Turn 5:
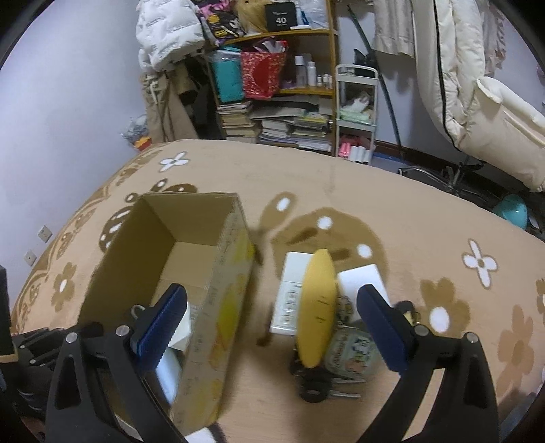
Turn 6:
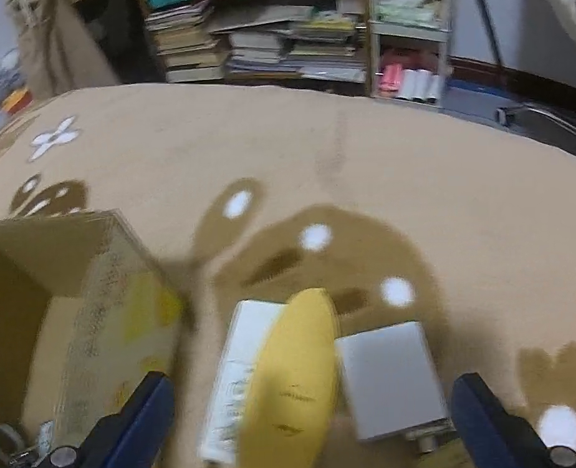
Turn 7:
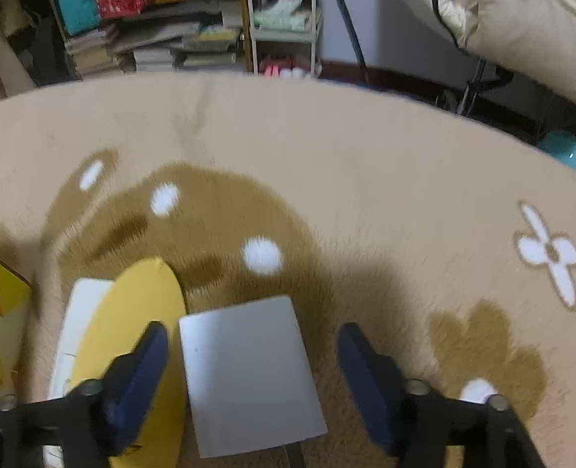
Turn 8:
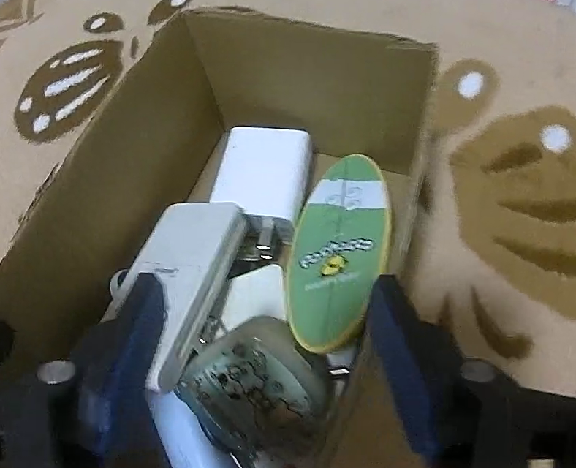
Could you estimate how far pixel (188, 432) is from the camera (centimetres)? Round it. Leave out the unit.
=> 19
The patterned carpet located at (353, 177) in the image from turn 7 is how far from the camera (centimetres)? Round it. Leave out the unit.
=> 20
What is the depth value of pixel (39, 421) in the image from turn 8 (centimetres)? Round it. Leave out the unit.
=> 6
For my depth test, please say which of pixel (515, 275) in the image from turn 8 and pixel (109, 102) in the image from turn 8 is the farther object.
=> pixel (515, 275) in the image from turn 8
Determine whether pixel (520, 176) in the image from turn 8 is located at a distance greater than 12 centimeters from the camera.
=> Yes
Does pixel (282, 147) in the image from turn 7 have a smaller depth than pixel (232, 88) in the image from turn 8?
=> Yes
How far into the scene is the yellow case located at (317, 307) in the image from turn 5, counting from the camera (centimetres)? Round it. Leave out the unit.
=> 21
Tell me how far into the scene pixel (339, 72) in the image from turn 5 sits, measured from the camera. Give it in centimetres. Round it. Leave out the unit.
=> 71
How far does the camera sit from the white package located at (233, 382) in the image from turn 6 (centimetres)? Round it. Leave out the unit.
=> 22
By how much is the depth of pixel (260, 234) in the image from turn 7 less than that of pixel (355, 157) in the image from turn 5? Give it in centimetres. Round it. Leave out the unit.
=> 83
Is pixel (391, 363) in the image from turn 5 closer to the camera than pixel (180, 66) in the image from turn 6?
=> Yes
